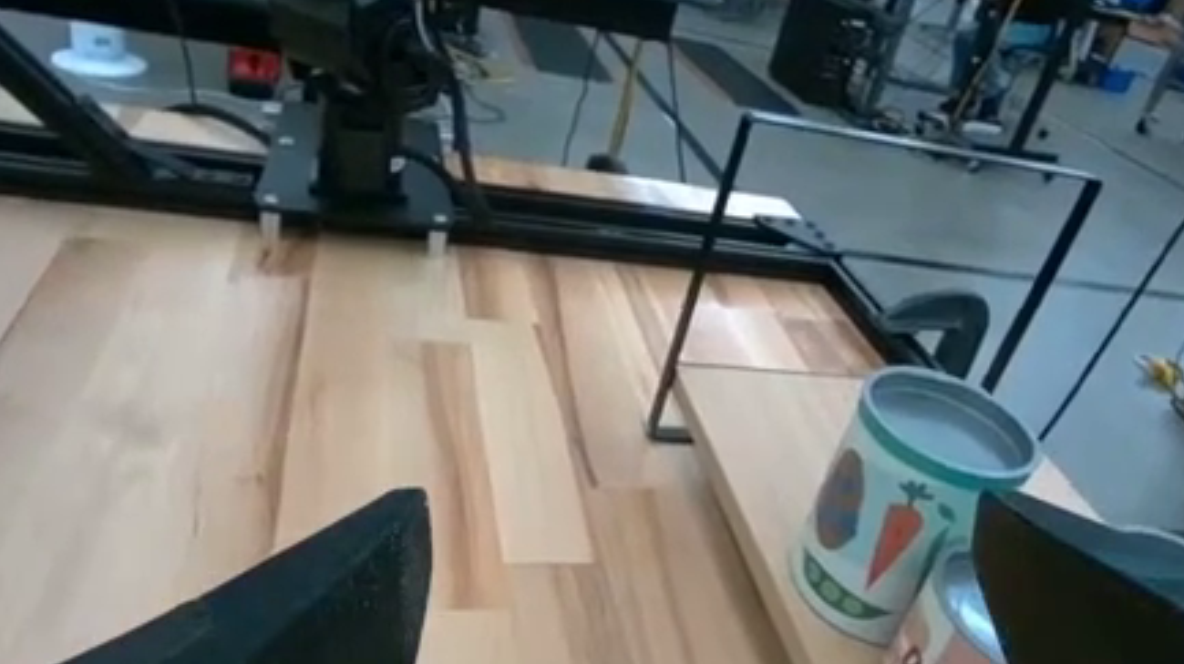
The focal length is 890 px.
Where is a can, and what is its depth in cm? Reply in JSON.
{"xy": [933, 444], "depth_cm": 31.0}
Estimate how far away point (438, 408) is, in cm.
46.8
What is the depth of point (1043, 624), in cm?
9.2
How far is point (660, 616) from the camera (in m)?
0.38
